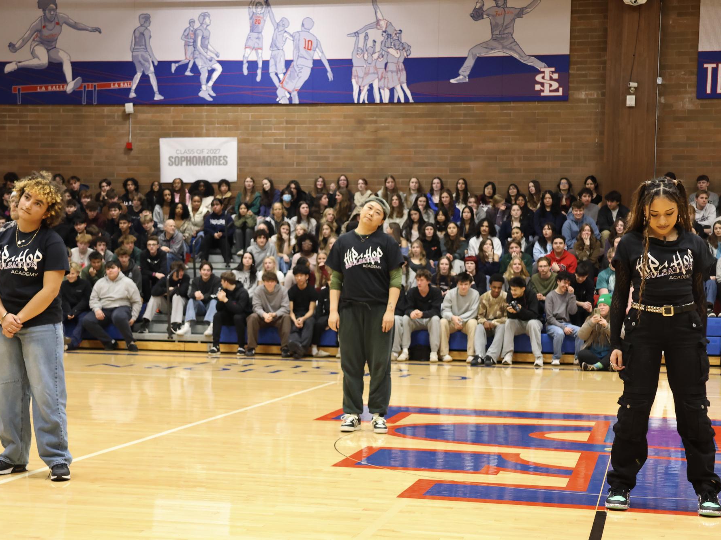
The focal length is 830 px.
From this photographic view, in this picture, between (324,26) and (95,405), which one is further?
(324,26)

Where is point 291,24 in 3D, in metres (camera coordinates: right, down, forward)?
(-1.40, -4.97, 16.90)

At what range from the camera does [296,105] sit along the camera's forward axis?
17072 millimetres

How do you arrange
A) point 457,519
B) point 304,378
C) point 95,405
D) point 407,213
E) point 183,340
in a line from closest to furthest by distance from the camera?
point 457,519 < point 95,405 < point 304,378 < point 183,340 < point 407,213

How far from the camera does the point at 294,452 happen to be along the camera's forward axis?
5.55m

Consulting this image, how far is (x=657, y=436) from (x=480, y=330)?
5439 mm

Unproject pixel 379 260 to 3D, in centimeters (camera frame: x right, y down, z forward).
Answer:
(14, -7, 635)

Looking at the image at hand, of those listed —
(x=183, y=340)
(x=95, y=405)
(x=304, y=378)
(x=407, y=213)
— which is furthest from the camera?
(x=407, y=213)

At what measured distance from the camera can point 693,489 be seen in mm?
4638

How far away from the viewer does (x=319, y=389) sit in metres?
8.75

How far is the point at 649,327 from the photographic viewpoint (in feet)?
13.9

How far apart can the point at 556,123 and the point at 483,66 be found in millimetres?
1788

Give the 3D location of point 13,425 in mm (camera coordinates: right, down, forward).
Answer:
(-1964, 882, 4713)

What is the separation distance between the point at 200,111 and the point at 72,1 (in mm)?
3656

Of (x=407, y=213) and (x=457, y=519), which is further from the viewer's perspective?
(x=407, y=213)

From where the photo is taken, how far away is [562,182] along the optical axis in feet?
50.0

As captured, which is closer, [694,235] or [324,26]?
[694,235]

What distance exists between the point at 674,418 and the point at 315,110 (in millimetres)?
11450

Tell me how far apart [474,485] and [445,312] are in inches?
289

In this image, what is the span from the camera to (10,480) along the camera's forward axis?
4639 mm

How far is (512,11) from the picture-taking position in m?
16.0

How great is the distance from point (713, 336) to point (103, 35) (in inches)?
525

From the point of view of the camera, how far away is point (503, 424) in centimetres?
677
